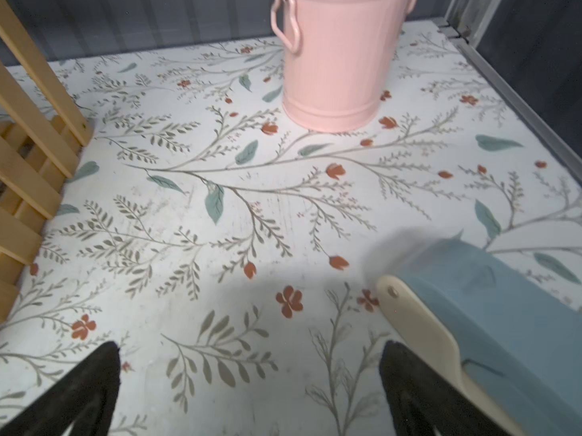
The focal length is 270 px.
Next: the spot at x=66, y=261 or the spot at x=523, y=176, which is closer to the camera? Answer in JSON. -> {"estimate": "spot at x=66, y=261"}
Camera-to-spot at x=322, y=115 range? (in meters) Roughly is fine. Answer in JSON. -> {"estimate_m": 0.24}
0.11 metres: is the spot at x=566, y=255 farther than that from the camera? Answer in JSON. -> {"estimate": true}
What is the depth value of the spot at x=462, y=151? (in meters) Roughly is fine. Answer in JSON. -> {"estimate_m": 0.24}
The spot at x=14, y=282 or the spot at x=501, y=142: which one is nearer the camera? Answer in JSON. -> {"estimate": "spot at x=14, y=282"}
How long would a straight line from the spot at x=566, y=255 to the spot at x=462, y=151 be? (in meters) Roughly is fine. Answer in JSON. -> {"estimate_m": 0.09}
